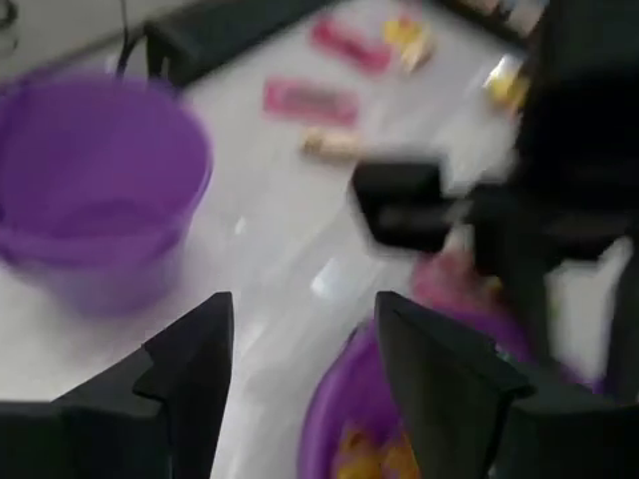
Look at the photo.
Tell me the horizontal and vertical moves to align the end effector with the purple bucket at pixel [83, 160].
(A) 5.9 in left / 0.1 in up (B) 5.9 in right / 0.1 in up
(A) 5.9 in left / 0.1 in up
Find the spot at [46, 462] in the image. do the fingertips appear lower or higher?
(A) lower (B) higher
(B) higher
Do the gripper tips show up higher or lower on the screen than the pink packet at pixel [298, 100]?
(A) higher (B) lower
(B) lower
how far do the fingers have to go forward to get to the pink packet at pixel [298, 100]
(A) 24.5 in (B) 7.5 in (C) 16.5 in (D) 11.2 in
(C) 16.5 in
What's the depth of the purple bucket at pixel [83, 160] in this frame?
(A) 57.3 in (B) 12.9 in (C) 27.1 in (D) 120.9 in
(B) 12.9 in
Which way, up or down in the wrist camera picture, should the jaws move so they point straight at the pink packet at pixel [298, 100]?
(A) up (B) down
(A) up
